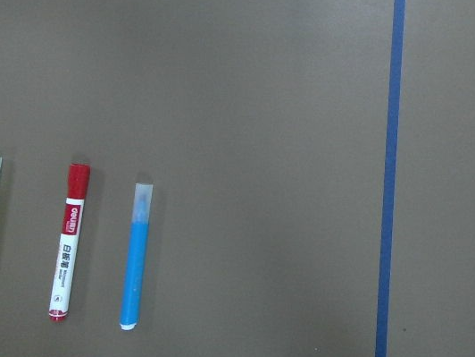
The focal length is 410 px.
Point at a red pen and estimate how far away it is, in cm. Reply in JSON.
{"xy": [79, 173], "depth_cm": 37.4}
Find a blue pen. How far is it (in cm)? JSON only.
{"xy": [143, 195], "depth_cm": 37.5}
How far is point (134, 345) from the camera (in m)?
0.384
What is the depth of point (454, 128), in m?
0.380
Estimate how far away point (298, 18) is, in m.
0.383
